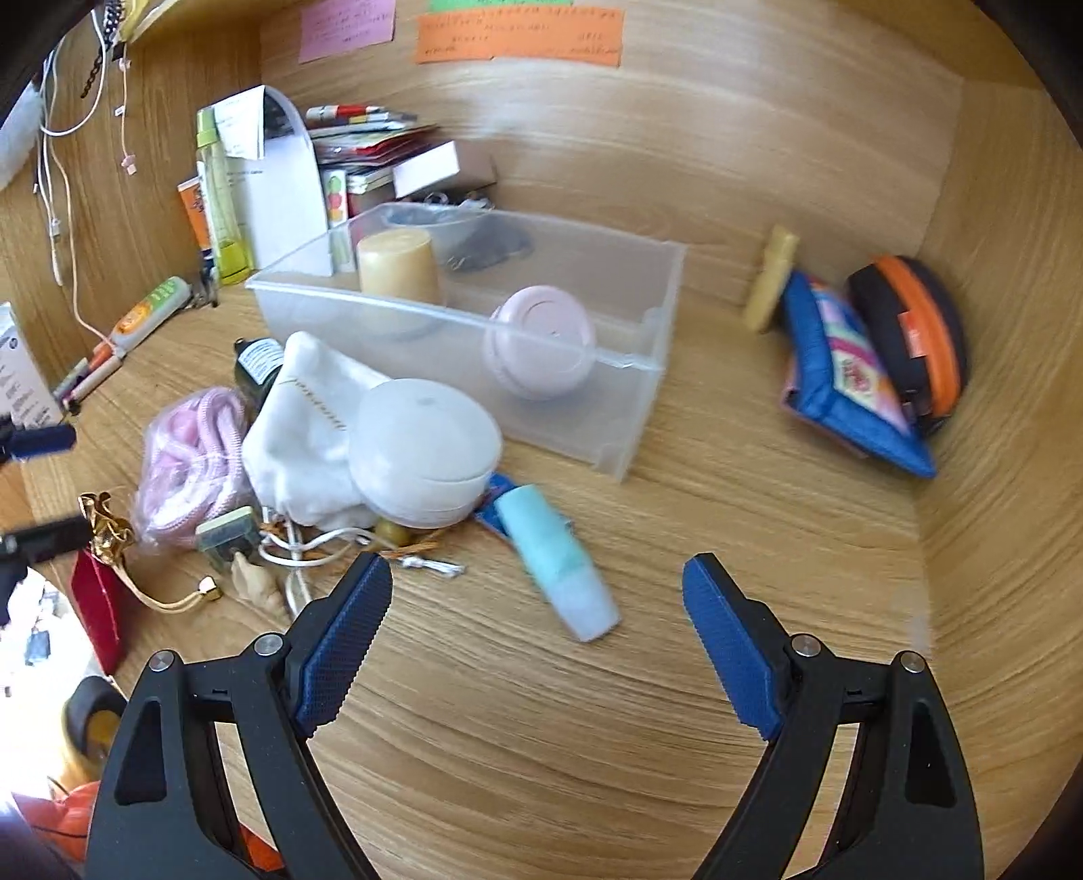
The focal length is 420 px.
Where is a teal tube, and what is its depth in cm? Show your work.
Position in the image: (559, 562)
Endpoints: (532, 578), (582, 545)
Span in the image = √((582 − 532)² + (578 − 545)²) = 60 px
Physical span ≈ 2.4 cm
Depth = focal length × physical span / span in the image = 420 × 2.4 / 60 = 16.8 cm
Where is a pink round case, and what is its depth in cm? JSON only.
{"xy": [538, 349], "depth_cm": 17.3}
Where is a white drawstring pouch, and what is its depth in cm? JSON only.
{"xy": [312, 427], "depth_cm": 17.4}
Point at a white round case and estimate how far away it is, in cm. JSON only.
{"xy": [424, 451], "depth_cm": 16.4}
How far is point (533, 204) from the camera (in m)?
0.370
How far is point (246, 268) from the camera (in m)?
0.367
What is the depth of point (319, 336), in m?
0.223
